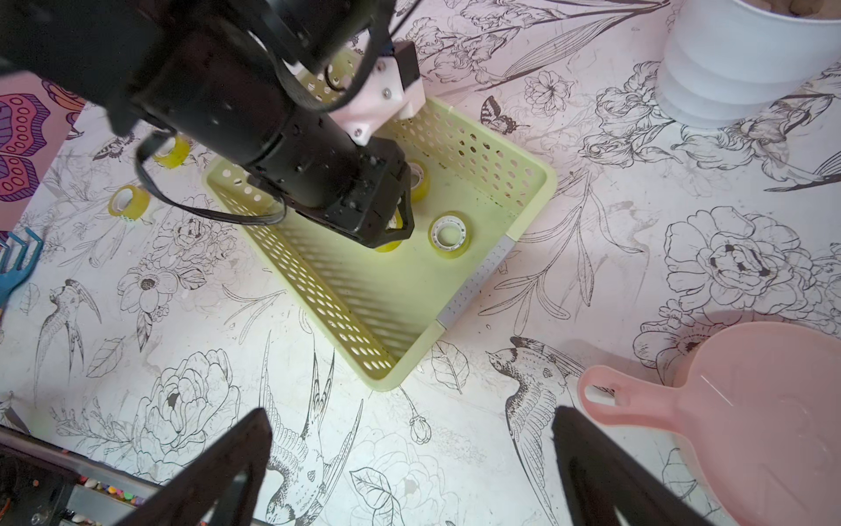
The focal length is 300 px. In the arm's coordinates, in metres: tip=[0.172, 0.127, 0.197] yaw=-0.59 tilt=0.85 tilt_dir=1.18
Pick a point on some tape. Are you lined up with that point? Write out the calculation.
Tape: at (448, 229)
Spot straight below the gripper: (461, 397)
Offset right in the image: about -0.005 m
Offset up in the image: about 0.155 m
Image right, in the arm's axes = (cos(yaw), sin(yaw)) = (cos(-0.59), sin(-0.59)) = (0.831, -0.556)
Image up, in the arm's axes = (-sin(yaw), cos(yaw)) = (0.556, 0.831)
Move = offset right * image right + offset up * image up = -0.005 * (0.831, -0.556) + 0.155 * (0.556, 0.831) = (0.082, 0.132) m
Goal = tip + move = (0.172, 0.127) + (0.082, 0.132) = (0.254, 0.259) m
Distance to move = sqrt(0.082^2 + 0.132^2) = 0.155 m
Lined up (within 0.02 m)? 0.155 >= 0.02, so no
